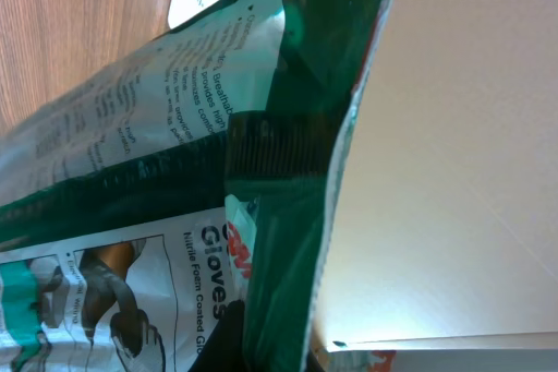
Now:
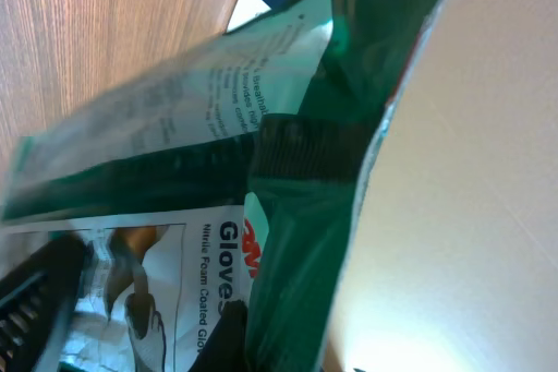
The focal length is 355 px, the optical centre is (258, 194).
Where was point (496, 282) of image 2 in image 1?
[451, 240]
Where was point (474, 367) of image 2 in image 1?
[440, 323]
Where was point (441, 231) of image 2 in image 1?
[398, 198]
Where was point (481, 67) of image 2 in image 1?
[417, 35]
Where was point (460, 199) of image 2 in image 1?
[411, 165]
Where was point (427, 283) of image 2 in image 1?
[391, 249]
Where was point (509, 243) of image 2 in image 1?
[459, 203]
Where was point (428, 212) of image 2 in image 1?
[384, 181]
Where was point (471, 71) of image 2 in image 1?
[408, 40]
